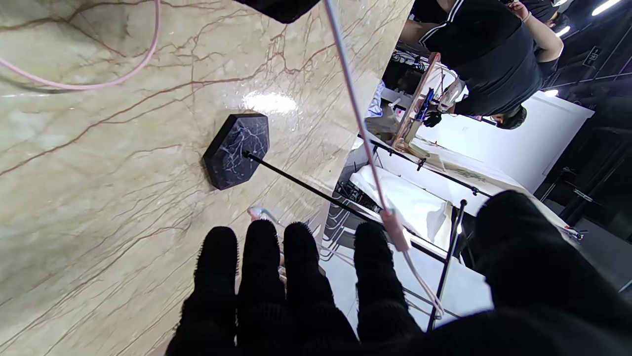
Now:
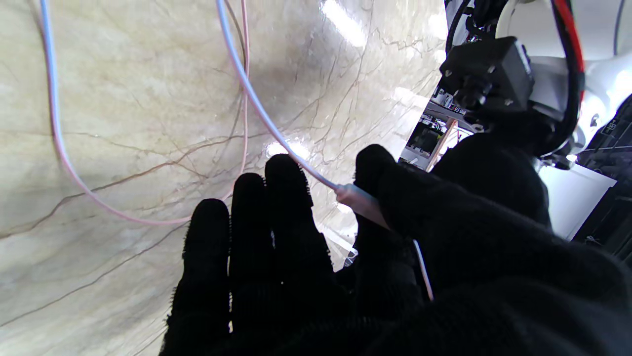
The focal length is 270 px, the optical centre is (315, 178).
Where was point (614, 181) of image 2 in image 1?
[592, 112]
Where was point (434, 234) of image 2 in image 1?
on the gripper
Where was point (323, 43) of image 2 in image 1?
out of view
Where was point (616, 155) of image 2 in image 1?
[597, 85]
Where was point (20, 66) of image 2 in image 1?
out of view
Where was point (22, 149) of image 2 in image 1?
out of view
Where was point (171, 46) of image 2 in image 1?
out of view
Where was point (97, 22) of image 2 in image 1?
out of view
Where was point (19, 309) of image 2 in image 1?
out of view
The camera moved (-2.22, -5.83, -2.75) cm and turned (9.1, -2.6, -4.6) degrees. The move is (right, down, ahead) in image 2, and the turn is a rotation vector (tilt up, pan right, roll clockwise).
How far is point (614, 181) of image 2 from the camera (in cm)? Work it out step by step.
Same point in image 1: (592, 112)
Lens distortion: too large to triangulate
Depth by eye: about 294.9 cm
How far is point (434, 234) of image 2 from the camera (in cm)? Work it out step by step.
Same point in image 1: it moves with the camera, so can't triangulate
Depth by eye: about 7.0 cm
